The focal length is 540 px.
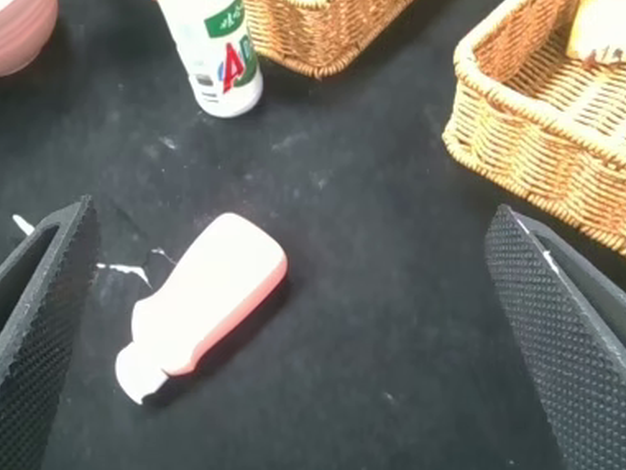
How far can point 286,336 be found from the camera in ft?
0.997

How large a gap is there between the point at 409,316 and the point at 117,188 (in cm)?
22.0

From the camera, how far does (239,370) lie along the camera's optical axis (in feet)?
0.973

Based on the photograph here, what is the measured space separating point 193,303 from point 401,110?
0.195 metres

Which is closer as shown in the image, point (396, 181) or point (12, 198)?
point (396, 181)

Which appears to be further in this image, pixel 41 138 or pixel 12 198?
pixel 41 138

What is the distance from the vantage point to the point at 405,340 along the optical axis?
0.295 meters

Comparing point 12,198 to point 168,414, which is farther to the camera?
point 12,198

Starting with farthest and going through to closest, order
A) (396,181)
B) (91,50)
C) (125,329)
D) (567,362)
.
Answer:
(91,50) > (396,181) > (125,329) > (567,362)

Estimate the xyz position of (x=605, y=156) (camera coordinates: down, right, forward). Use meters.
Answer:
(-0.036, 0.135, 0.266)

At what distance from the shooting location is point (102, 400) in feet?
0.970

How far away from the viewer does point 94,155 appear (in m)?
0.391

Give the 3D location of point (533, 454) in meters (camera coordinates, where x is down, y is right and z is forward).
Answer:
(0.104, 0.103, 0.261)

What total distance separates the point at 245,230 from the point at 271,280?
0.110 feet

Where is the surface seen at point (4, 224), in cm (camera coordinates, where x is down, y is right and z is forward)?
(-0.8, -22.6, 36.8)

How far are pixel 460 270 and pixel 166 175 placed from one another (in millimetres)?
207

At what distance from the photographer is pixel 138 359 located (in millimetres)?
283

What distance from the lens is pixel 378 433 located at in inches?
10.74

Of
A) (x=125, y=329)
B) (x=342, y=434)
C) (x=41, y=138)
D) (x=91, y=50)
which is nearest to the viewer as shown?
(x=342, y=434)

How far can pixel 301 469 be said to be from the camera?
10.54 inches

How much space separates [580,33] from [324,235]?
20.4 cm

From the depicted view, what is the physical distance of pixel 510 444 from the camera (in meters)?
0.264

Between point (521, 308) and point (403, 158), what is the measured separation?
255 millimetres
